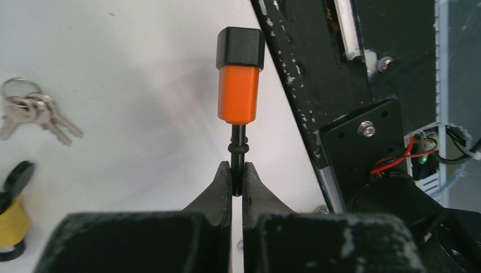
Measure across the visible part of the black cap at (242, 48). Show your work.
Actual span ≈ 2.1 cm
Edge pixels: (217, 47), (264, 50)
Apparent span = √((264 − 217)² + (50 − 47)²) = 47 px
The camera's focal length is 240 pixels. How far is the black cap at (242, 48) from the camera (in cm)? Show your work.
Distance = focal length × actual span / apparent span = 240 × 2.1 / 47 = 10.7 cm
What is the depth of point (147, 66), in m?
0.167
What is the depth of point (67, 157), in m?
0.187
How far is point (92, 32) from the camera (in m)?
0.152
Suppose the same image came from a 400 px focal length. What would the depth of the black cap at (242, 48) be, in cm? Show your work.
Distance = focal length × actual span / apparent span = 400 × 2.1 / 47 = 17.9 cm
